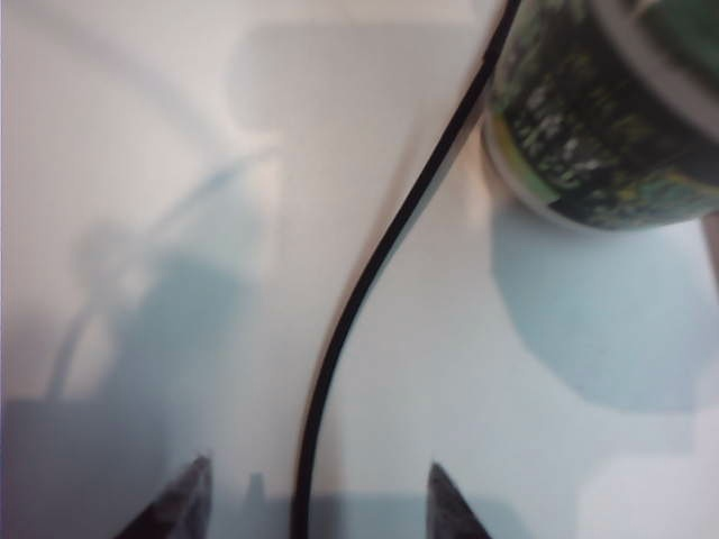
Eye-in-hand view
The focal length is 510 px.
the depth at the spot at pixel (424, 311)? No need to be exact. Around 14 cm
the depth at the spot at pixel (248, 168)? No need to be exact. Around 15 cm
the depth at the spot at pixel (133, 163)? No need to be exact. Around 15 cm
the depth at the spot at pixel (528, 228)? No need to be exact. Around 15 cm
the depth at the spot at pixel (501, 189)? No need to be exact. Around 15 cm
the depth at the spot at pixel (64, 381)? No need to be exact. Around 14 cm
